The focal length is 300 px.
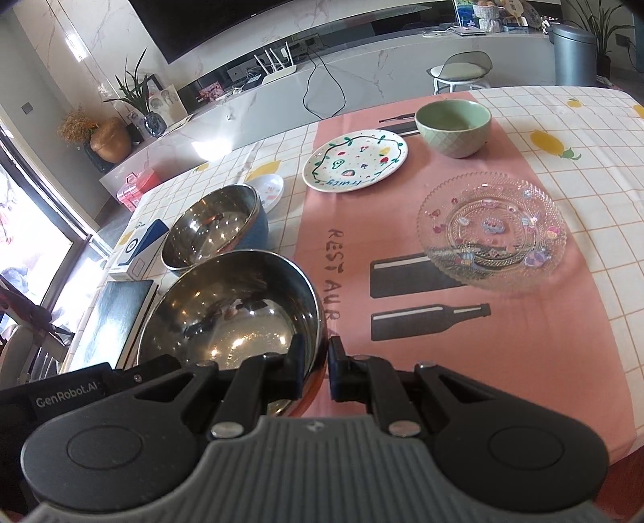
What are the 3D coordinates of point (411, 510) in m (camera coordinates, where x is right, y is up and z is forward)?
(0.015, -0.037, 0.034)

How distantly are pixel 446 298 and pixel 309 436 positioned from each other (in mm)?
201

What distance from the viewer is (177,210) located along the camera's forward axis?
509mm

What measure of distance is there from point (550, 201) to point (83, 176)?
265.1 centimetres

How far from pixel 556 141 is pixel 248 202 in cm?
40.2

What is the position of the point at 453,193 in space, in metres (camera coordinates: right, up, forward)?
(0.140, 0.080, 0.281)

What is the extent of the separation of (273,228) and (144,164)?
185.0 cm

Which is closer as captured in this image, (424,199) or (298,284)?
(298,284)

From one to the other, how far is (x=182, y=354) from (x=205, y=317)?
0.097ft

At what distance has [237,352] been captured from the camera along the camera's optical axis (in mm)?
178

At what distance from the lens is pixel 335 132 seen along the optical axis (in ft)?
1.50

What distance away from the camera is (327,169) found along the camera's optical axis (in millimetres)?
386

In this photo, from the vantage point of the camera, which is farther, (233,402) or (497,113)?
(497,113)

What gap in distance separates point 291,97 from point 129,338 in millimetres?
1401

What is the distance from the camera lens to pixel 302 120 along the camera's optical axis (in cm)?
143.2

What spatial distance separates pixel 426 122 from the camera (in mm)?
323

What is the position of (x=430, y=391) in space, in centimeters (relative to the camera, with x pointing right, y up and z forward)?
(3.0, -3.1, 7.1)

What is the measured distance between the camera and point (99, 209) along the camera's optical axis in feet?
6.40

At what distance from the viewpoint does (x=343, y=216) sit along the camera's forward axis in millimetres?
327

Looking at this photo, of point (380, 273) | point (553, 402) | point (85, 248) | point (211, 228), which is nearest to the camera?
point (553, 402)

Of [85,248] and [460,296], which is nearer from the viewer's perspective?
[460,296]

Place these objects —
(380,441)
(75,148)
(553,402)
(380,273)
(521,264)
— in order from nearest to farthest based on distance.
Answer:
(380,441) < (553,402) < (521,264) < (380,273) < (75,148)

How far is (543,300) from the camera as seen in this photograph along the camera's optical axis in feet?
0.62
